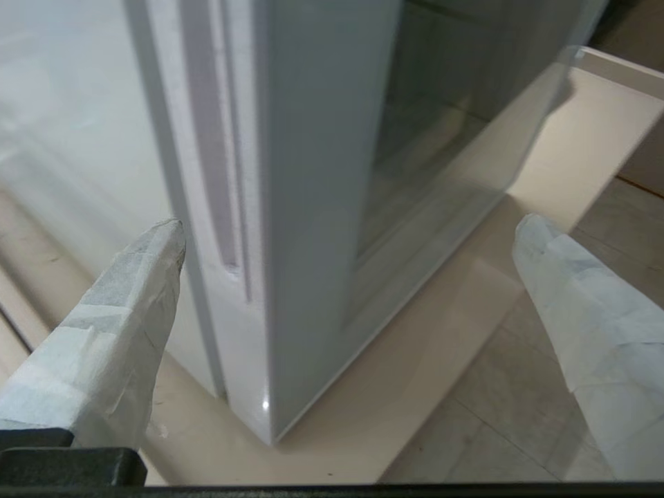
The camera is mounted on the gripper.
For the point at (638, 113) versus the point at (24, 292), closer to the camera is the point at (24, 292).
For the point at (561, 199) versus the point at (61, 364), closer to the camera is the point at (61, 364).
For the point at (597, 173) versus the point at (370, 463), closer to the camera is the point at (370, 463).
